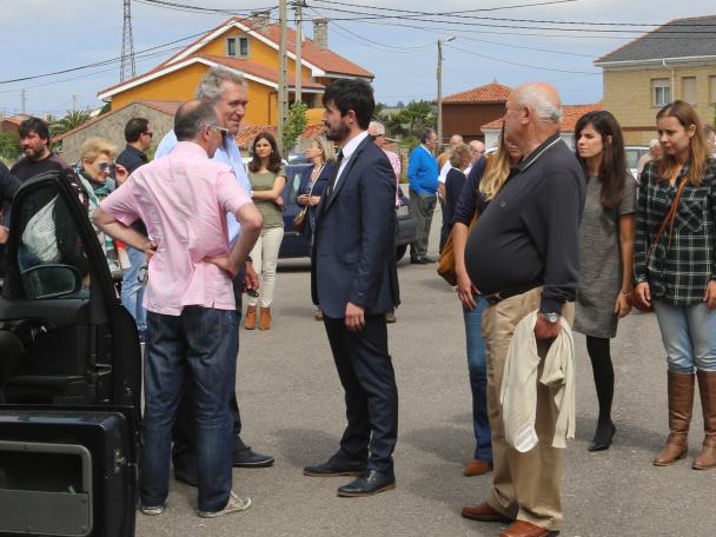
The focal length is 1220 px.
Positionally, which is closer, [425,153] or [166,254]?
[166,254]

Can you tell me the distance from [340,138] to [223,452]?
1.69 metres

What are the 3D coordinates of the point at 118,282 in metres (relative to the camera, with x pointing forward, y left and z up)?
(10.63, 2.09, -0.12)

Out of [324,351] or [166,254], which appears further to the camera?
[324,351]

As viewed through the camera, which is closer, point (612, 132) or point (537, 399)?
point (537, 399)

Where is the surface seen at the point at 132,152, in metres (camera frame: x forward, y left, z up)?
(10.02, 1.86, 0.95)

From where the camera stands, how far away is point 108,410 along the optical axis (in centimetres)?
419

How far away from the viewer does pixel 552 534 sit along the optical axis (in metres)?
5.53

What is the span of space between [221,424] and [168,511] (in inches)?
22.0

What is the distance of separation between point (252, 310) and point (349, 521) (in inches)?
243

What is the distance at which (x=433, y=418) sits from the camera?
792cm

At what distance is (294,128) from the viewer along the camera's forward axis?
43420mm

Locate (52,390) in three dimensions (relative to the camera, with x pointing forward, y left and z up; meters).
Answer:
(4.94, 1.24, -0.49)

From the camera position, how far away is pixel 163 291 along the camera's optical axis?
568cm

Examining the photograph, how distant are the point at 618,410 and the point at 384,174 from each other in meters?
2.85

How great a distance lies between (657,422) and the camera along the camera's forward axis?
769 cm

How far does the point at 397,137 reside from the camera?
7779cm

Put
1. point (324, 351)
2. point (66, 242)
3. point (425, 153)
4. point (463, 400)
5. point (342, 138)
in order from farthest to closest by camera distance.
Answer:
point (425, 153)
point (324, 351)
point (463, 400)
point (342, 138)
point (66, 242)

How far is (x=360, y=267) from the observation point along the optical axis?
6.04 m

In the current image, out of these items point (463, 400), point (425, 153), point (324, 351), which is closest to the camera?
point (463, 400)

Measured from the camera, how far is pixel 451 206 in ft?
42.8

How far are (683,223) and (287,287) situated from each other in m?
9.01

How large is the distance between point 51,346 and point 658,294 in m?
3.36
